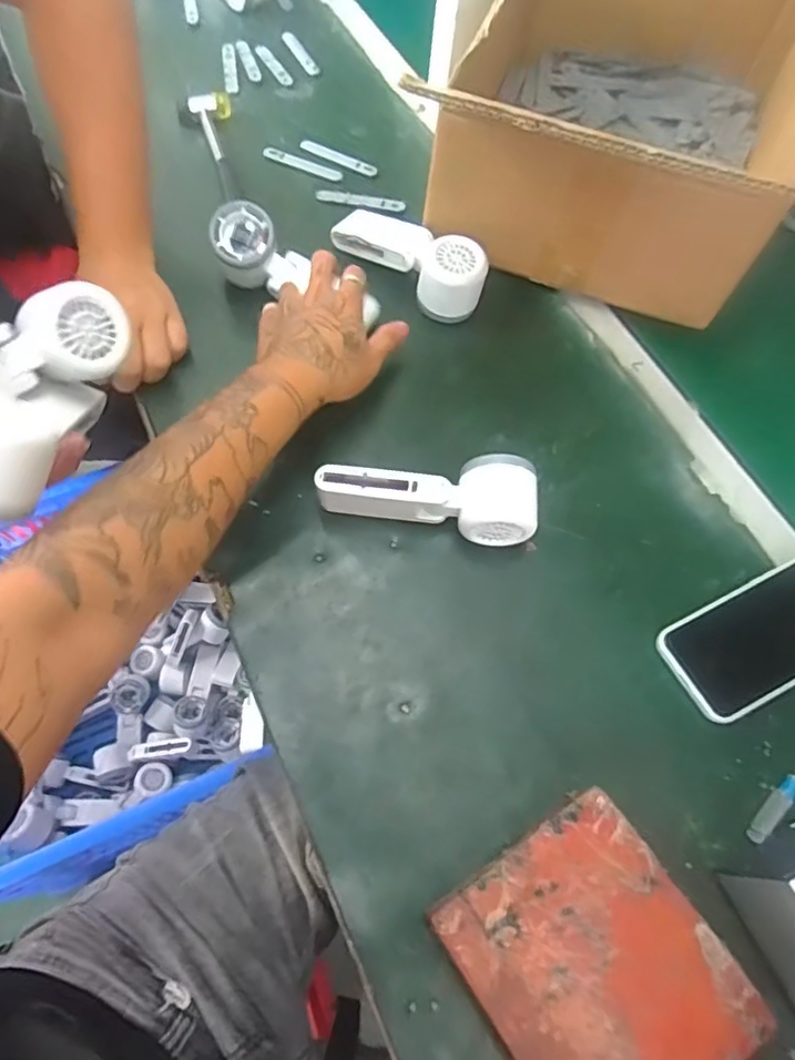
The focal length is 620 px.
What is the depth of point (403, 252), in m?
0.560
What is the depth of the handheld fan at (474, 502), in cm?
48.4
